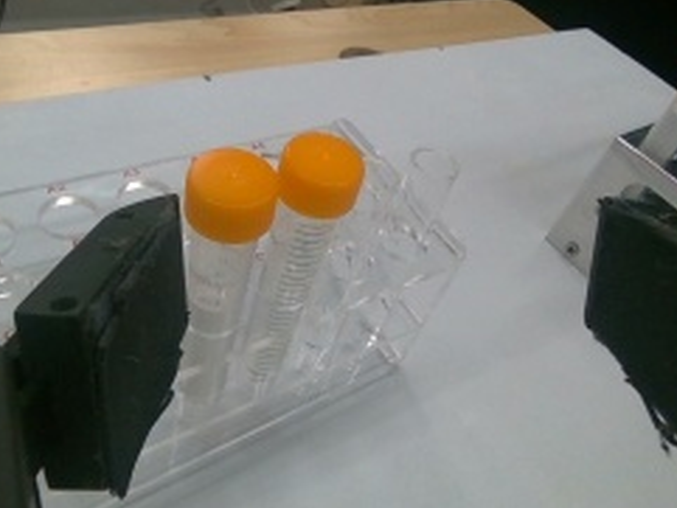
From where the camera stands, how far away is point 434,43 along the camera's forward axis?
52.6 cm

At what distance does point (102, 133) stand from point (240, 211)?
8.49 inches

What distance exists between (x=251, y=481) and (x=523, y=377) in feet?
0.428

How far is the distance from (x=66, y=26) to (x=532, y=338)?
1671 mm

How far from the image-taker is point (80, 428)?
6.8 centimetres

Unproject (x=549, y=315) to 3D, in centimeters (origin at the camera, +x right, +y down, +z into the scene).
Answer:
(10.4, 3.0, 30.6)

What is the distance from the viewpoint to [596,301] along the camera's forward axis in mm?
99

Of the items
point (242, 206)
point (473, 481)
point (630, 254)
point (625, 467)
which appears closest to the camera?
point (630, 254)

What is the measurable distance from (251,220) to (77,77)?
0.297 m

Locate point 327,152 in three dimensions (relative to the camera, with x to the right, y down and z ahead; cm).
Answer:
(-0.3, -2.5, 14.8)

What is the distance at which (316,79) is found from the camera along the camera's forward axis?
1.310ft

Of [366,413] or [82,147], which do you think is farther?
[82,147]

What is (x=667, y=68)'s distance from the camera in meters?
1.079

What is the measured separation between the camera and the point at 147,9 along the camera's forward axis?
1753mm

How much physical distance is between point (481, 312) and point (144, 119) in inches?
8.07

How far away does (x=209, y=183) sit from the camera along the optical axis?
0.430ft

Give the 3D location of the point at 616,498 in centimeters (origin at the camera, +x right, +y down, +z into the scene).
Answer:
(11.0, 9.6, 24.7)

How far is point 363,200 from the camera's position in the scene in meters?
0.218

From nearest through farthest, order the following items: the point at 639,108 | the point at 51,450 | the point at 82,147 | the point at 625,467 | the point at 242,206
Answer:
the point at 51,450 → the point at 242,206 → the point at 625,467 → the point at 82,147 → the point at 639,108

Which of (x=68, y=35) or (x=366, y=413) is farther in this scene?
(x=68, y=35)

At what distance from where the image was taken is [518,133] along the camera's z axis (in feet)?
1.371

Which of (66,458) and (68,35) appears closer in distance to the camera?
(66,458)
